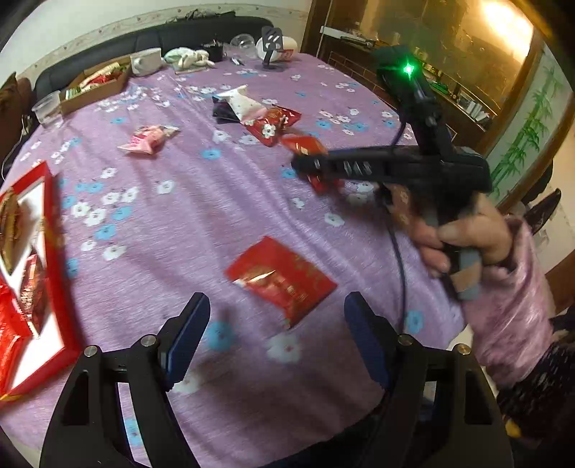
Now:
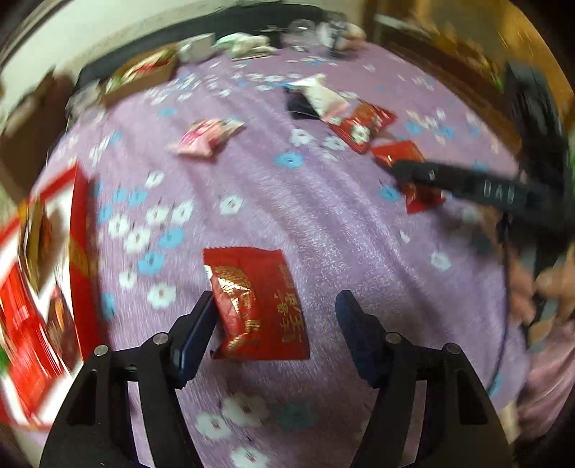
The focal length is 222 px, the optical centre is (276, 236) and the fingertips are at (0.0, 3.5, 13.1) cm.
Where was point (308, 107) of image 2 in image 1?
[231, 113]
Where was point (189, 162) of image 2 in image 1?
[135, 159]
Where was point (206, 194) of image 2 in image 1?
[148, 181]
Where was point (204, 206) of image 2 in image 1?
[146, 189]
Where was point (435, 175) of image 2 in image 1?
[318, 161]
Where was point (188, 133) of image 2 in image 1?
[135, 136]
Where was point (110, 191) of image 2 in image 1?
[72, 184]
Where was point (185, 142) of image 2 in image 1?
[132, 143]
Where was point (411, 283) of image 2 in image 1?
[305, 234]
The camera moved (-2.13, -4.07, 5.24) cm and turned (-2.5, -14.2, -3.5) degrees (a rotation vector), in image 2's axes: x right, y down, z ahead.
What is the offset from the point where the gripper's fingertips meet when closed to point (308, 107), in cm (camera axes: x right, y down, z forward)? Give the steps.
In image 1: (231, 113)
Lens distortion: too large to triangulate
Depth: about 22.1 cm
Right of the camera: about 3.7 cm
Down from the camera: about -14.7 cm
Offset = (right, down, depth) - fingertips = (3.7, -14.7, 22.1) - (0.0, 3.5, 13.1) = (3.7, -18.2, 9.0) cm
Would the fingertips close on that exact spot? no
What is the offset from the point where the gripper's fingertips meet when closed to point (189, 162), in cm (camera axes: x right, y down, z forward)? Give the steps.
In image 1: (135, 159)
Lens distortion: too large to triangulate
Depth: about 19.6 cm
Right of the camera: about -8.5 cm
Down from the camera: about -7.2 cm
Offset = (right, down, depth) - fingertips = (-8.5, -7.2, 19.6) - (0.0, 3.5, 13.1) = (-8.5, -10.7, 6.5) cm
Would the fingertips close on that exact spot? no
